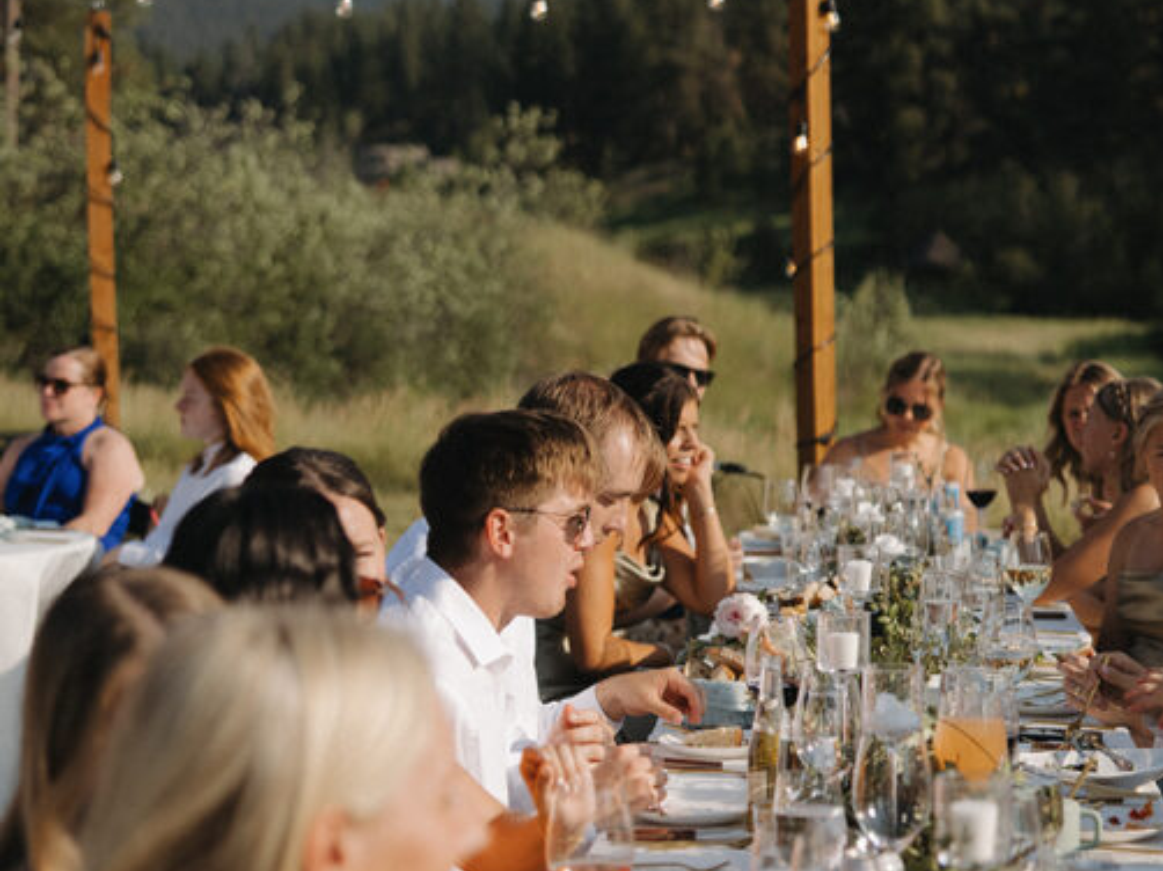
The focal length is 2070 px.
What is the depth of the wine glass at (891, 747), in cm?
256.6
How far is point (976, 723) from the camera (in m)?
3.219
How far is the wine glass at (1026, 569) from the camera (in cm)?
538.7
